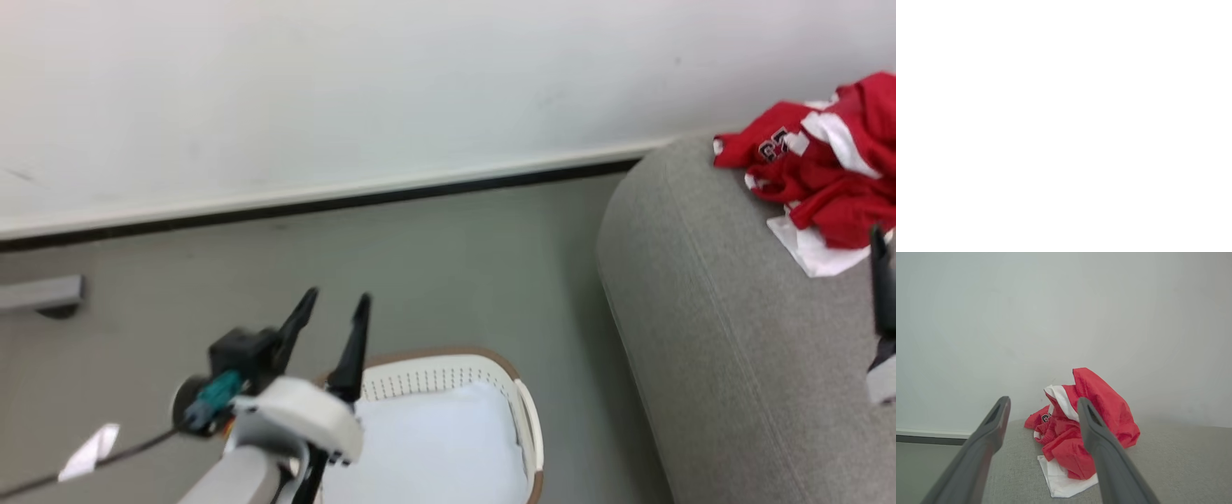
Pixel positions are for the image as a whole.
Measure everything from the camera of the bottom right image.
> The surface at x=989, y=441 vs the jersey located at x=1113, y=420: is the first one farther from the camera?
No.
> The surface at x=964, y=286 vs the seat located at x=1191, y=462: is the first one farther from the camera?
Yes.
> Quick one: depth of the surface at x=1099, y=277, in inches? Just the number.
21.2
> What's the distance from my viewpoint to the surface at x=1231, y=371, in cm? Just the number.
78.4
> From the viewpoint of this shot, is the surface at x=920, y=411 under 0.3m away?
No.
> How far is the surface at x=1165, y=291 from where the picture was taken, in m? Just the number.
0.589
